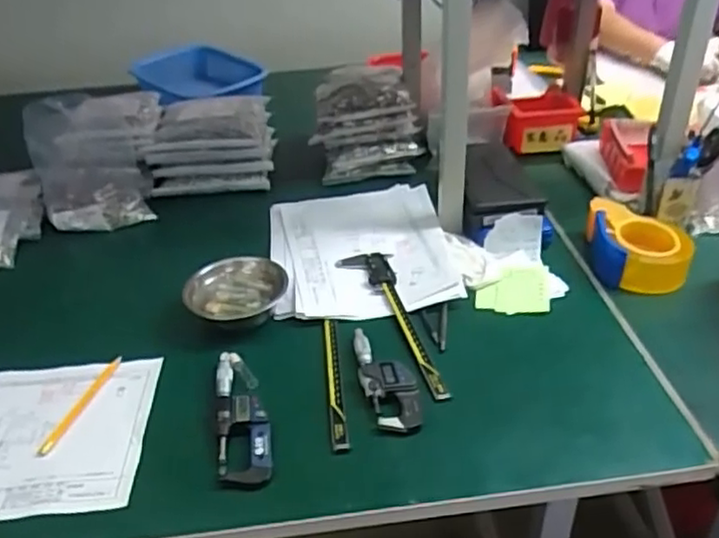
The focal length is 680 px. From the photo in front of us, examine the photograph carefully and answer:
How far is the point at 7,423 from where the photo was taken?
0.713m

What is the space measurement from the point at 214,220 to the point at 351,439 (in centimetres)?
51.6

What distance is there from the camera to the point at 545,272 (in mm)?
874

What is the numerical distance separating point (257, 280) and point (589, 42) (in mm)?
696

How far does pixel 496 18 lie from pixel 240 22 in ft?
1.372

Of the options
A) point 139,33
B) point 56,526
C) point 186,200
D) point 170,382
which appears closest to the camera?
point 56,526

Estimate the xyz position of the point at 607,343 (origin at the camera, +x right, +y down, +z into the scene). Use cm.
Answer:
(28.5, 8.5, 78.1)

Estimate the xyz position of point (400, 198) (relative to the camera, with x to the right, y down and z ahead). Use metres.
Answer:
(0.063, -0.109, 1.044)

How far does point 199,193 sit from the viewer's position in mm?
1055

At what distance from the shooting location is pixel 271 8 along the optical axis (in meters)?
1.037

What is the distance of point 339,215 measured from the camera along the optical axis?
100.5 centimetres

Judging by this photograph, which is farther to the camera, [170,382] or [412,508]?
[170,382]

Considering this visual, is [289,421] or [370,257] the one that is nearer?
[289,421]

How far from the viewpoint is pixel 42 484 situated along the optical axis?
0.647 metres

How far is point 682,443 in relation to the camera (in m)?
0.651

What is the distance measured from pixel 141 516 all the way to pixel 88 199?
532 mm

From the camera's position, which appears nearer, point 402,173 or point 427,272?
point 427,272

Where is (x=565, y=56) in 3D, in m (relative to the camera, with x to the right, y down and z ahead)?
(0.353, -0.363, 1.162)

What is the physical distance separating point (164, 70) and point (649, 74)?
982mm

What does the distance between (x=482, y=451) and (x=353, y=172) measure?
545mm

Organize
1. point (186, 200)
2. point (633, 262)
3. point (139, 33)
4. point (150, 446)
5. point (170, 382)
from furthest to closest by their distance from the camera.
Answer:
point (139, 33)
point (186, 200)
point (633, 262)
point (170, 382)
point (150, 446)

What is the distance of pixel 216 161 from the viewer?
1.023m

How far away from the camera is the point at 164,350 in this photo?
789 millimetres
